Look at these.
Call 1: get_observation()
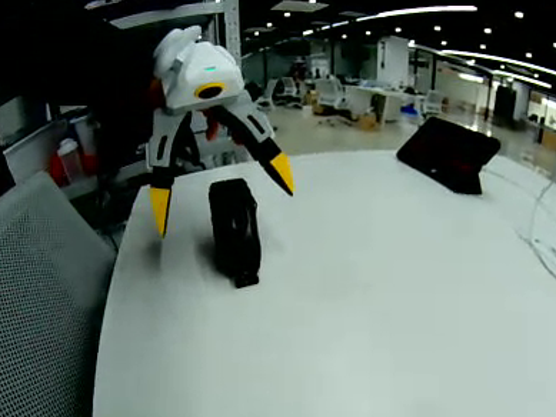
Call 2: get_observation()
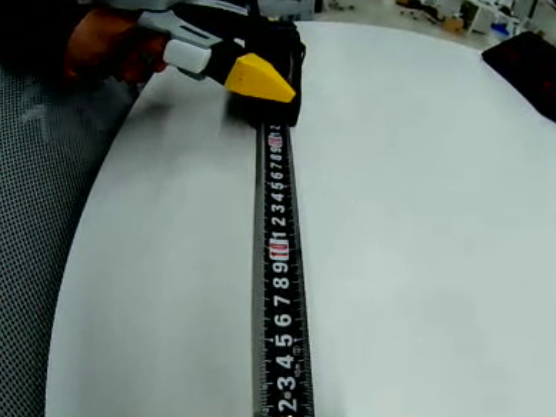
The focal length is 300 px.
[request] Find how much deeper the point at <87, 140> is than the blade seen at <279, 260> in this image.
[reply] 10.1 cm
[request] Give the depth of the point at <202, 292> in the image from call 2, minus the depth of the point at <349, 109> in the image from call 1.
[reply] -389.0 cm
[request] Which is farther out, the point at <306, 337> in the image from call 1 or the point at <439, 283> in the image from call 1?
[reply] The point at <439, 283> in the image from call 1
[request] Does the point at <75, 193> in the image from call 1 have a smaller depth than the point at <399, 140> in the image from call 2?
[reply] Nope
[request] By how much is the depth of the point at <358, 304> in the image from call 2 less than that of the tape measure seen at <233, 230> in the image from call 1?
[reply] 14.4 cm
